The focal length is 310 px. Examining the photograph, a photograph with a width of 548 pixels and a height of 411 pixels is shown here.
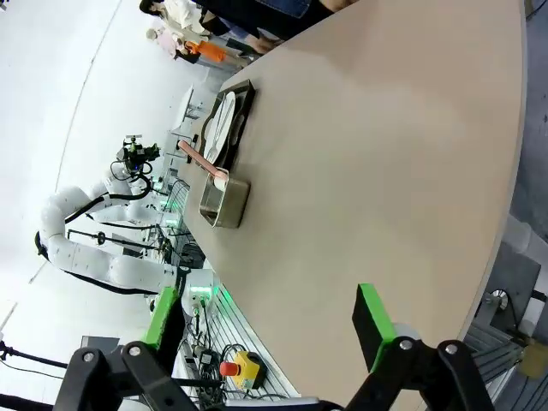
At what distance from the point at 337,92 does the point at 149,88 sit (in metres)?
4.704

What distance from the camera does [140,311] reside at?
4.732 meters

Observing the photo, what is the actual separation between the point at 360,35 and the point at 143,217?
2.080 metres

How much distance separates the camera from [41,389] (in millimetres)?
2459

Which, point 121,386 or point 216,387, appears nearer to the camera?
point 121,386

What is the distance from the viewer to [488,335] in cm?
72.8

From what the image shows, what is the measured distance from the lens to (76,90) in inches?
148.09

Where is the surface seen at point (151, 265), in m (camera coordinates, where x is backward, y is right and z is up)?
(-1.044, -0.443, -0.197)

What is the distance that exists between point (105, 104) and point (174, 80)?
45.32 inches

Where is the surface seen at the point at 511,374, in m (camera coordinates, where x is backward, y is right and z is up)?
(-0.606, 0.678, -0.468)

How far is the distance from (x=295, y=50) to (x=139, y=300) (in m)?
5.376

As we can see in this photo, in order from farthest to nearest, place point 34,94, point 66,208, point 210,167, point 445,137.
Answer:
point 34,94 > point 66,208 > point 210,167 > point 445,137

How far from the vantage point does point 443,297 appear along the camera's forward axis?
228 mm

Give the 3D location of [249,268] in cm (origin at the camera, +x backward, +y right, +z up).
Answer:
(-57.5, -4.7, -10.8)

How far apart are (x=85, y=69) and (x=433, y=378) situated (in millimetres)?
5191

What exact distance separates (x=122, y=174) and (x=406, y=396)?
127.7cm

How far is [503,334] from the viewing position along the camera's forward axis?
2.302ft

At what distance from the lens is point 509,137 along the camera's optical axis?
0.198 metres

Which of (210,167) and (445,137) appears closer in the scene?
(445,137)

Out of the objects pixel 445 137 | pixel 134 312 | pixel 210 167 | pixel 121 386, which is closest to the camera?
pixel 121 386

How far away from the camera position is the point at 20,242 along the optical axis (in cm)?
371.0

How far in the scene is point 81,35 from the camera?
3.595 meters

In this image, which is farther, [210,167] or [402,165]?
[210,167]
